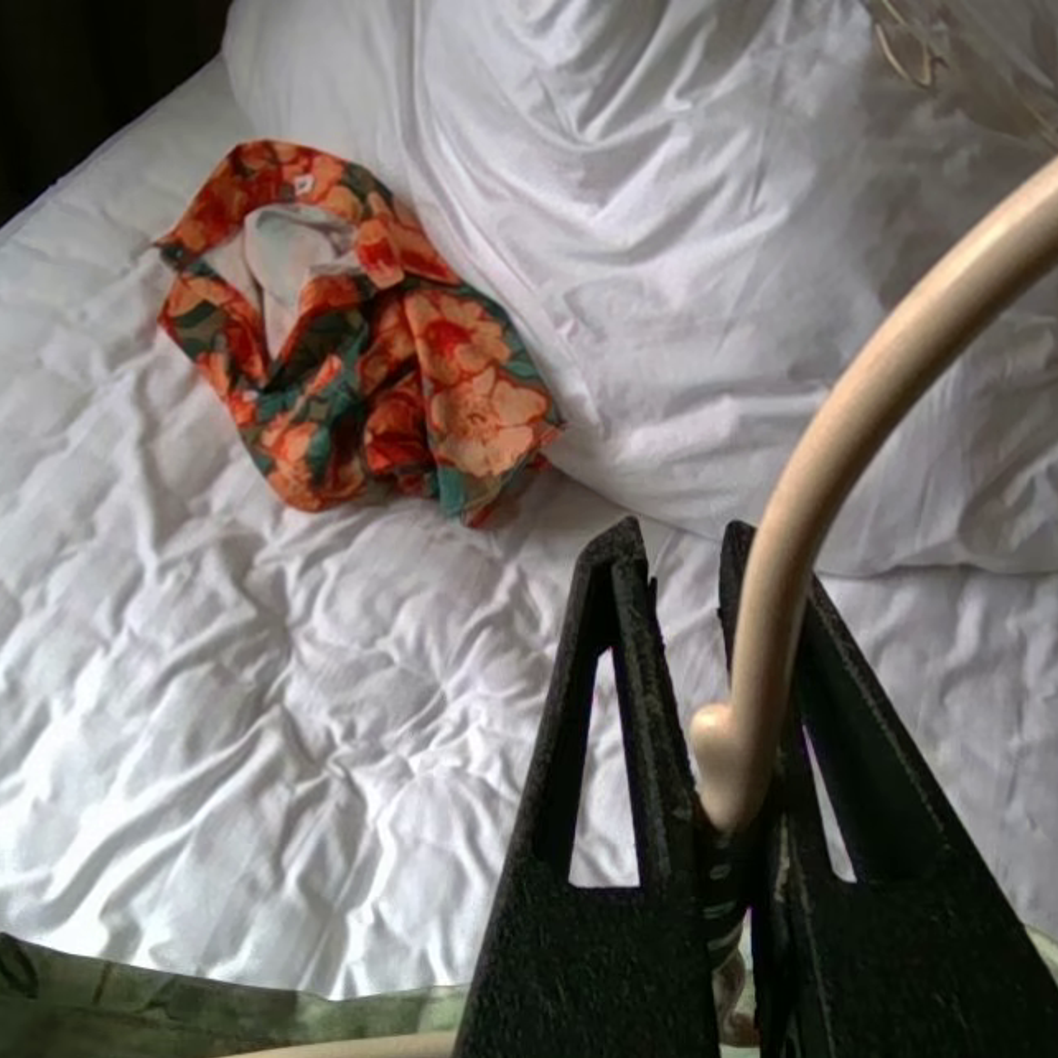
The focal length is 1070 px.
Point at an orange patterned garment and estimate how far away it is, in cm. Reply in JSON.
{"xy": [396, 401], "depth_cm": 83.3}
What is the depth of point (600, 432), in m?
0.871
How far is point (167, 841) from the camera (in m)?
0.683
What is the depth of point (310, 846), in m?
0.702
